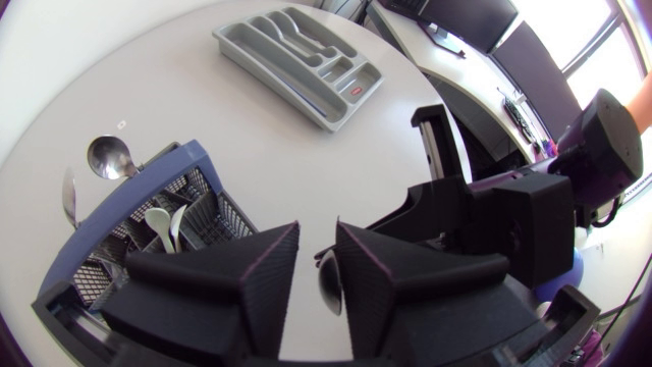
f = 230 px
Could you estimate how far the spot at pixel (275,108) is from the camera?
441 millimetres
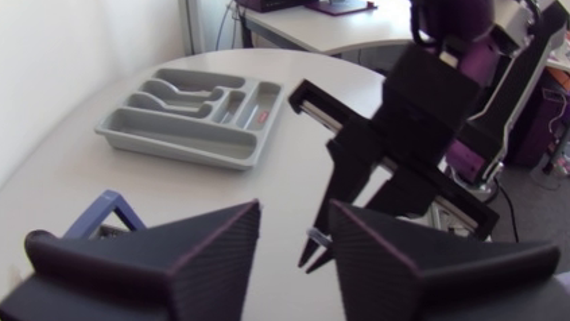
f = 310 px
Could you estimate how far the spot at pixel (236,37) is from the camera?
1570 millimetres
